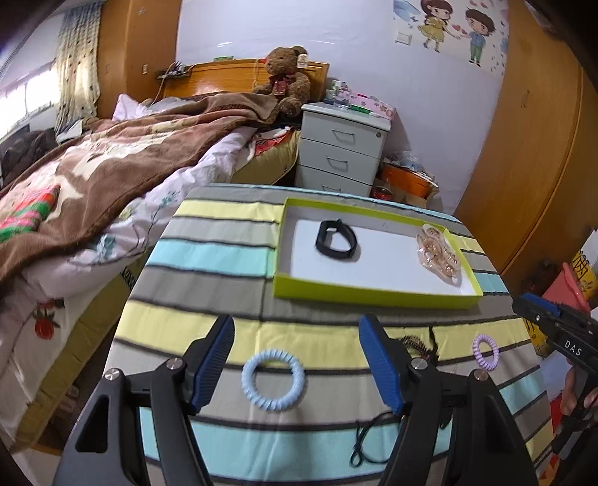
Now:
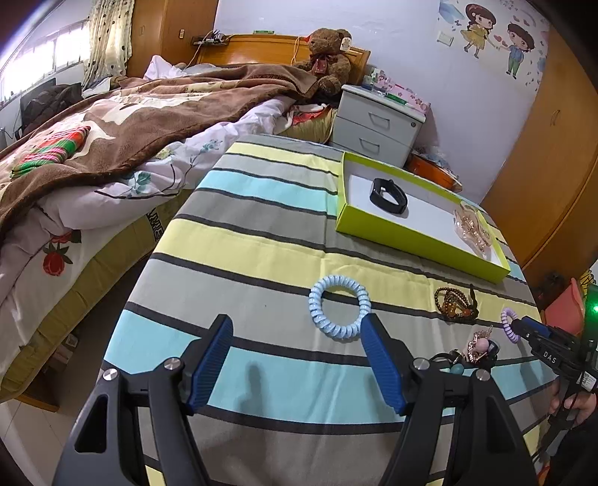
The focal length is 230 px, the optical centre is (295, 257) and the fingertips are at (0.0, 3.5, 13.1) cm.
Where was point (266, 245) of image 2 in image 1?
[205, 322]
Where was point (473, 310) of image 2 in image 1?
[432, 355]
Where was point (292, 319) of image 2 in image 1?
[228, 394]
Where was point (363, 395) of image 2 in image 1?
[298, 457]
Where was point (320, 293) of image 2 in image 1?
[251, 371]
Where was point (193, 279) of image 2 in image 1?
[147, 362]
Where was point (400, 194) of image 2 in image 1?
[350, 235]
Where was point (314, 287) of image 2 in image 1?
[246, 365]
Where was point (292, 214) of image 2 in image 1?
[231, 283]
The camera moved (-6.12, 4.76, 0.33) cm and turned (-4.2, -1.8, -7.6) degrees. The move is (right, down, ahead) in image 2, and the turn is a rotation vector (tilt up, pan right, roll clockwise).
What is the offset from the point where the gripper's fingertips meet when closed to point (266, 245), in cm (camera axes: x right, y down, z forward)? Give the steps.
Match in image 1: (205, 322)
Lens distortion: too large to triangulate
Estimated depth ≈ 20.7 cm
Right of the camera = (x - centre x) · depth / focal length = (266 - 295) · 20.7 / 230 = -2.6 cm
Down from the camera = (y - centre y) · depth / focal length = (245 - 257) · 20.7 / 230 = -1.1 cm
From the fingertips = (right, down, depth) - fingertips = (-2.6, -1.1, 20.7) - (0.0, 3.5, 13.1) = (-2.6, -4.6, 7.6) cm
Would closing now pinch that exact spot? no
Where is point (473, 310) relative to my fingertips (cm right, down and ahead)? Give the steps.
Match in image 1: (432, 355)
Lens distortion: too large to triangulate
Estimated depth ≈ 19.3 cm
Right of the camera ≈ 19.7 cm
Down from the camera ≈ 5.8 cm
From the fingertips = (right, down, depth) - fingertips = (19.7, 5.8, 19.3) - (0.0, 3.5, 13.1) = (19.7, 2.3, 6.2) cm
Would closing now pinch that exact spot? no
